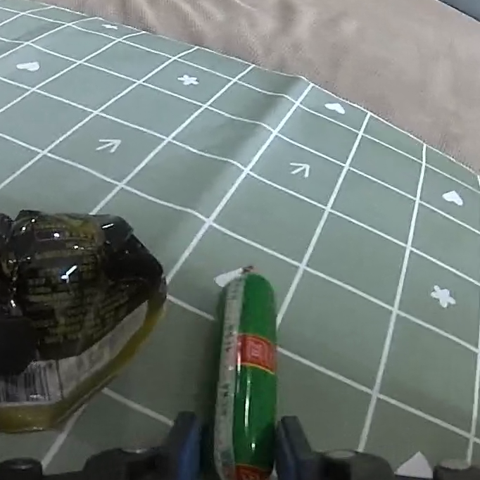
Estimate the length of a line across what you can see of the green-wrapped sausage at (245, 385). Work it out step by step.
True size ≈ 1.6 cm
Edges: (216, 384), (275, 387)
Size in the image = √((275 - 216)² + (387 - 384)²) = 59 px
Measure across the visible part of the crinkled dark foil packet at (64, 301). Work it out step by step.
True size ≈ 6.5 cm
Edges: (64, 214), (64, 416)
Size in the image = 416 - 214 = 202 px
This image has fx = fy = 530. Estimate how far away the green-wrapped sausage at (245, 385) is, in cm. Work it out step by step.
Depth = focal length × true size / size in the image = 530 × 1.6 / 59 = 14.4 cm
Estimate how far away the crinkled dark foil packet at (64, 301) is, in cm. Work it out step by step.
Depth = focal length × true size / size in the image = 530 × 6.5 / 202 = 17.1 cm
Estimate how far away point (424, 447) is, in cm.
18.9
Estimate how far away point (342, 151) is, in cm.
31.2
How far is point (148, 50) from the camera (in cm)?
34.3
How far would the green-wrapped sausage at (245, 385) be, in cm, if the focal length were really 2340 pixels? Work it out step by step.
Depth = focal length × true size / size in the image = 2340 × 1.6 / 59 = 63.5 cm
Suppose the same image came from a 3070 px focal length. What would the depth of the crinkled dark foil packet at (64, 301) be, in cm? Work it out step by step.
Depth = focal length × true size / size in the image = 3070 × 6.5 / 202 = 98.8 cm
